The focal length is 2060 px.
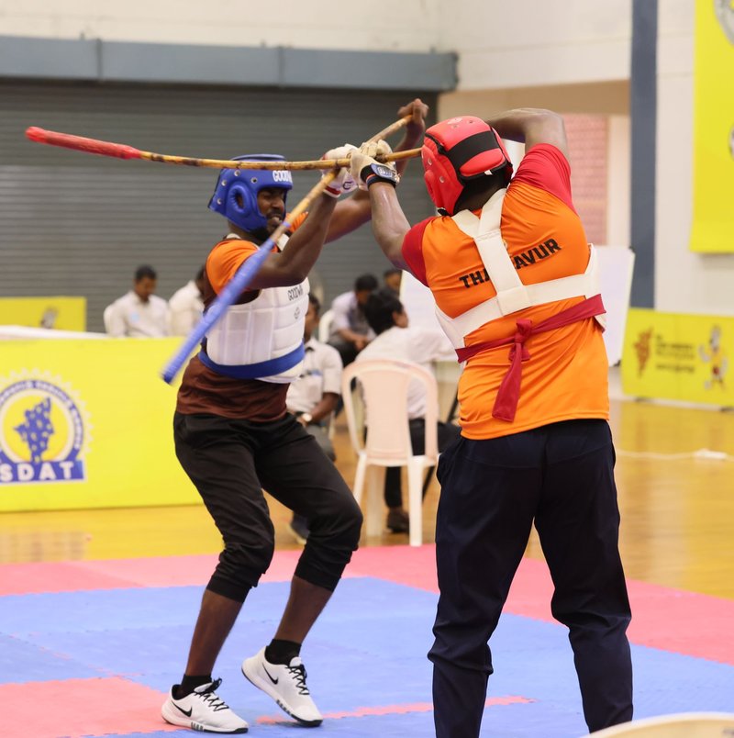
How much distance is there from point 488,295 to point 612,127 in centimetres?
2694

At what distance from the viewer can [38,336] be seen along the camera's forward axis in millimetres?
14648

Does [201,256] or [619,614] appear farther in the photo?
[201,256]

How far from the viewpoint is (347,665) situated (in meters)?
8.12

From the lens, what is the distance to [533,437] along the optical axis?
5.37m

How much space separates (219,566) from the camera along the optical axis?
6807 millimetres

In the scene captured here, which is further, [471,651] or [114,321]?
[114,321]

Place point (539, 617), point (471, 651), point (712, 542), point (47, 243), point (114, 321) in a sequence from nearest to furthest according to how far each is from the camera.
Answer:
point (471, 651), point (539, 617), point (712, 542), point (114, 321), point (47, 243)

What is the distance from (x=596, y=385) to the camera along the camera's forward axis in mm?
5475

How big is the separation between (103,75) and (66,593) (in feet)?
53.4

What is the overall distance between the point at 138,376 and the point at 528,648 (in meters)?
5.87

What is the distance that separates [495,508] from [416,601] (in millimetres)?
4504

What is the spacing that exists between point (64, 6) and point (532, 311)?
20.8 m

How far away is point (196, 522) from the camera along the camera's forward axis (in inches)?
512

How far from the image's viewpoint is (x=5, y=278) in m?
25.9

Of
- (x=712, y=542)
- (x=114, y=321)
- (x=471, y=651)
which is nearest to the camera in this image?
(x=471, y=651)

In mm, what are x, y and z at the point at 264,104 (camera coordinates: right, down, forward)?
(-1360, -3518, 27395)

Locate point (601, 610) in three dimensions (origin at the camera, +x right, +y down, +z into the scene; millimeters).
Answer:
(627, 646, 5511)

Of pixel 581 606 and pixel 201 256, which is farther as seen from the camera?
pixel 201 256

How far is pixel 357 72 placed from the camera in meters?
27.1

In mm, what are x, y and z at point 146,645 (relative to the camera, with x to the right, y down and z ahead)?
(-917, 1149, 8562)

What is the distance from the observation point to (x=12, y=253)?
25932 millimetres

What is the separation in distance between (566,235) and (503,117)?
35.4 inches
